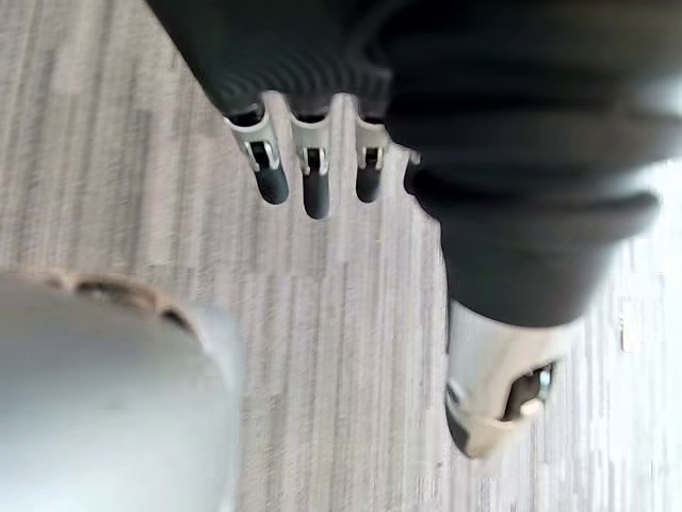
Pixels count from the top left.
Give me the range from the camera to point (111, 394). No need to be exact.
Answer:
7 inches
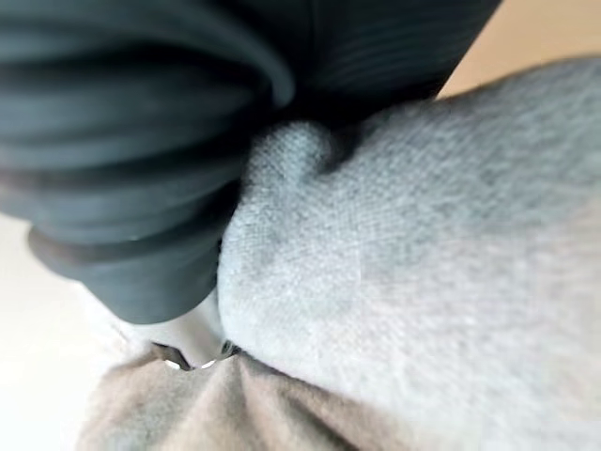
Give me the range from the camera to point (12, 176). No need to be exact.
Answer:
2 inches
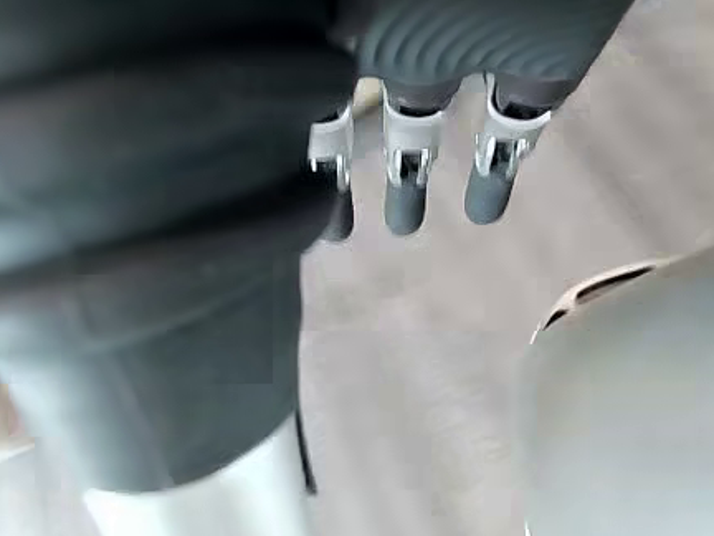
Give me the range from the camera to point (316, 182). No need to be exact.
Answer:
2 inches
